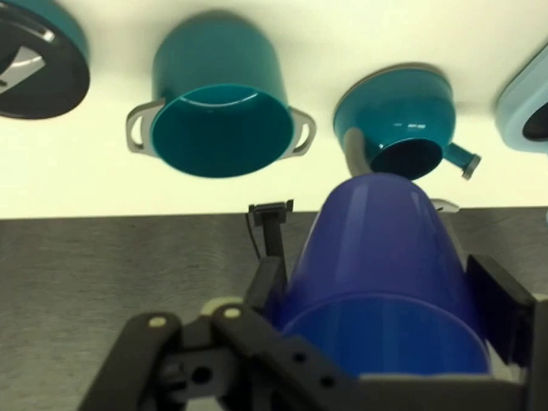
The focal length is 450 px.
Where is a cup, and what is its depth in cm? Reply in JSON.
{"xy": [380, 244], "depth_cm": 14.7}
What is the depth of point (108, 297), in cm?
81.2
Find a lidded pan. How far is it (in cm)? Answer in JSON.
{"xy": [0, 58], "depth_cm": 32.3}
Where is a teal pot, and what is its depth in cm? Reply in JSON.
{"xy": [224, 130], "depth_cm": 42.1}
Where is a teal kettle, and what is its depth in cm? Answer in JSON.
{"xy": [400, 113], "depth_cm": 41.9}
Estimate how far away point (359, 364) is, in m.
0.116
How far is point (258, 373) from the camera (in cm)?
9.5
